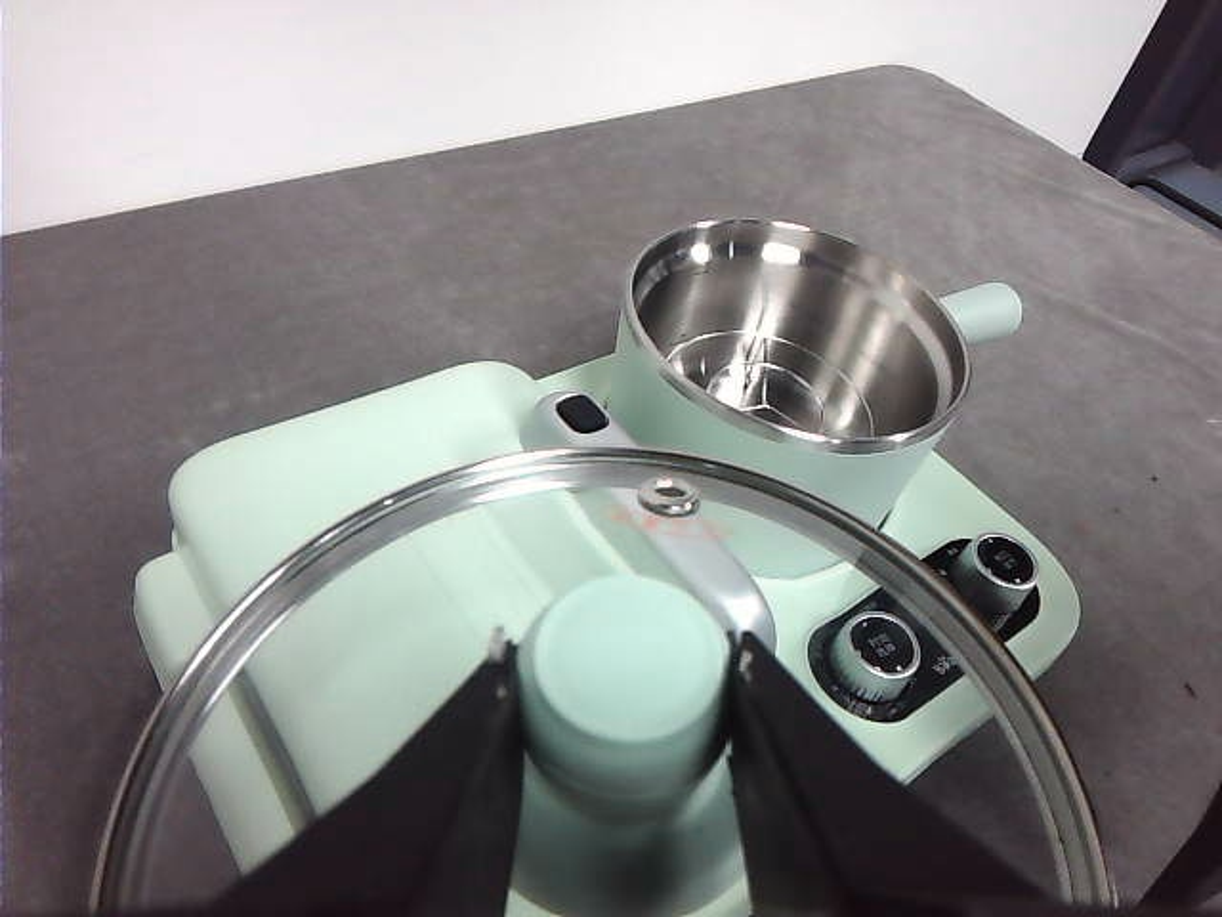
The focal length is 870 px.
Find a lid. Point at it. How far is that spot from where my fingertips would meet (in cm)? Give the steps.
Where the fingertips would meet: pixel (632, 668), depth ≈ 12.3 cm
Lid: pixel (524, 677), depth ≈ 10.8 cm
Ahead = object depth - fingertip depth = 10.8 - 12.3 = -1.5 cm
Right of the fingertips ≈ -1.4 cm
Down from the fingertips ≈ -0.2 cm
Total distance = √(ahead² + right² + down²) = √((-1.5)² + (-1.4)² + (-0.2)²) = 2.1 cm
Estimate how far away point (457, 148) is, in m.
0.715
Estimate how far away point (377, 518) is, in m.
0.181
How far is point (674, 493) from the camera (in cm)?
20.5
